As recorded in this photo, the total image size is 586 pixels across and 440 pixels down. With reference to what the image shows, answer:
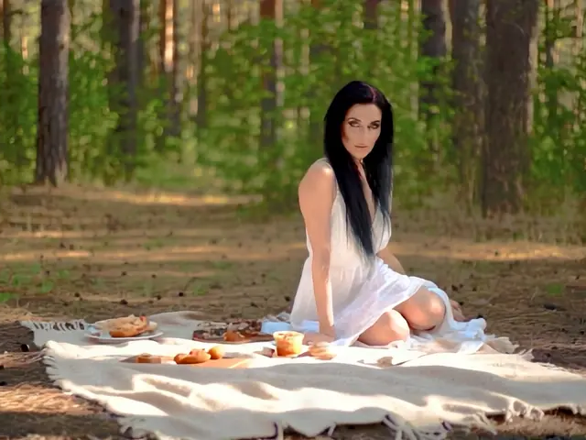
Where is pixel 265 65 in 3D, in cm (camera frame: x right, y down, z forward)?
(-30, -173, 1224)

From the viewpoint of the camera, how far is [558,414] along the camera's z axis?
4594 millimetres

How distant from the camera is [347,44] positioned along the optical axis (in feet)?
38.0

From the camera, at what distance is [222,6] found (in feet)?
167

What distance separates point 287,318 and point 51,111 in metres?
9.10

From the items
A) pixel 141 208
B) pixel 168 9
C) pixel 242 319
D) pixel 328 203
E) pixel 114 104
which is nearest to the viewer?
pixel 328 203

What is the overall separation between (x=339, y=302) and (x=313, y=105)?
583 cm

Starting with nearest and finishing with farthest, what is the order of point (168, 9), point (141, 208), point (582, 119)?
point (582, 119), point (141, 208), point (168, 9)

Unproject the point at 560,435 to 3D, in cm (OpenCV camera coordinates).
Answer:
(106, 85, 432)

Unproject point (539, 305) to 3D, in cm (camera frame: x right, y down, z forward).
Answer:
(172, 60, 762)

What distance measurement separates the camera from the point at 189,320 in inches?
271

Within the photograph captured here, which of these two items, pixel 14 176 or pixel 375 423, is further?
pixel 14 176

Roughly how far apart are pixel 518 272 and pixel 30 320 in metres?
4.10

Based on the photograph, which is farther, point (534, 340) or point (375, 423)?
point (534, 340)

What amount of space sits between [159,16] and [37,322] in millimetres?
23189

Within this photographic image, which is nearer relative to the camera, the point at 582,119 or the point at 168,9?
the point at 582,119

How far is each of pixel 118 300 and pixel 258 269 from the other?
193 centimetres

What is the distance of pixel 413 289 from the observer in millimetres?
5926

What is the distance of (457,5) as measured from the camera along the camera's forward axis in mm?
14570

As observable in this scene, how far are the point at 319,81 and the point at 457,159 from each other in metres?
1.92

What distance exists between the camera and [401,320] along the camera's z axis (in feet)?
19.3

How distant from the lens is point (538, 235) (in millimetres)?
10594

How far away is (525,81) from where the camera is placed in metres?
11.3
